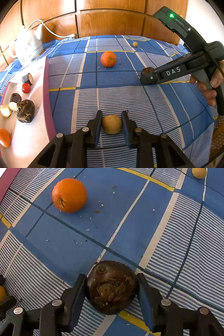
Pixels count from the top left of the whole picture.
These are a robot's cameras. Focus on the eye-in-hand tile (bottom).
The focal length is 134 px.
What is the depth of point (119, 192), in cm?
15.8
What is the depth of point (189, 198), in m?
0.144
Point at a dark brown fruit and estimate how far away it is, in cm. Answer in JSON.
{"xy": [111, 292], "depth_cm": 9.8}
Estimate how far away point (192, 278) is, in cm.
11.4
